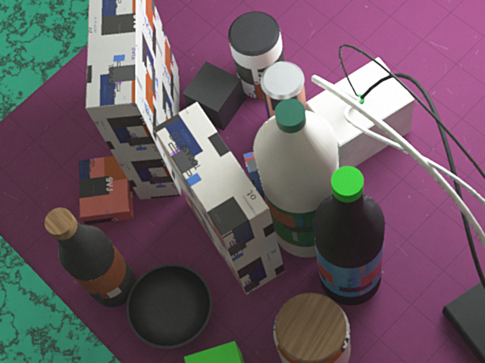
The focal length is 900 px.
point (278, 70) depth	108.6 cm
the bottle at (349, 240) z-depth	90.9 cm
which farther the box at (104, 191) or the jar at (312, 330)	the box
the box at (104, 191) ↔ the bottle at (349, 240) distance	39.1 cm
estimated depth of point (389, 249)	112.0 cm
